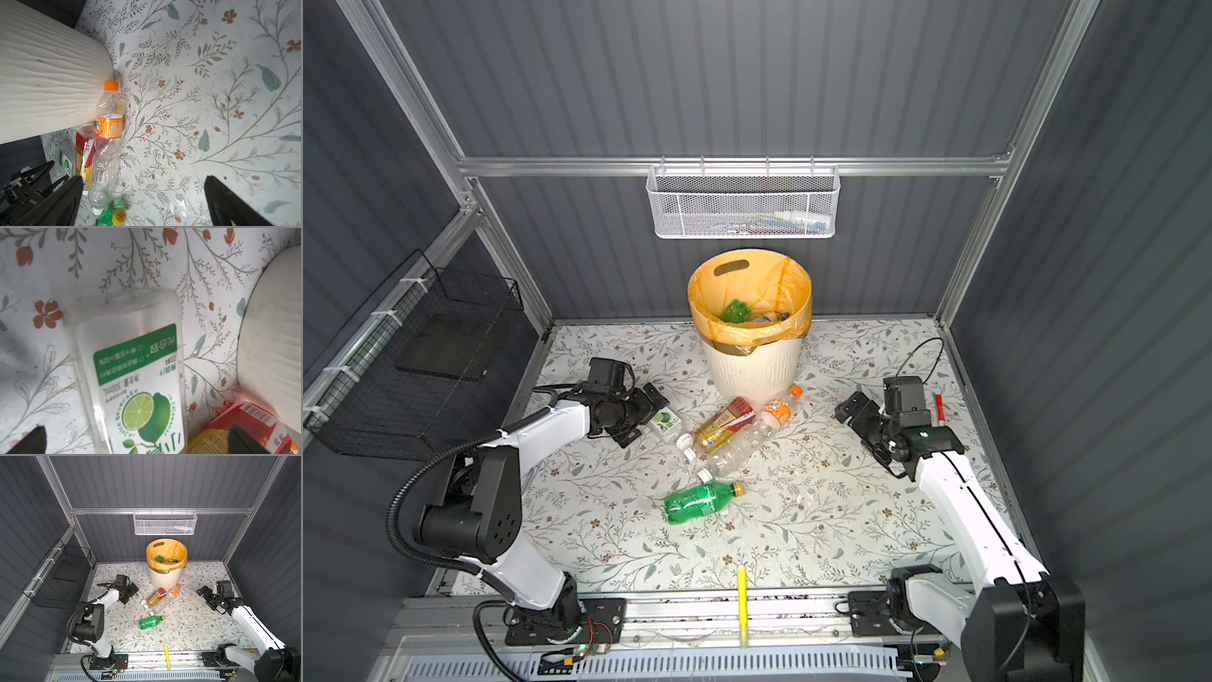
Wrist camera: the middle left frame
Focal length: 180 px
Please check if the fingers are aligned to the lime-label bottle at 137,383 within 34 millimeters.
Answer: yes
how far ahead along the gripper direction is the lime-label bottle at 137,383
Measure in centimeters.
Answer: 2.0
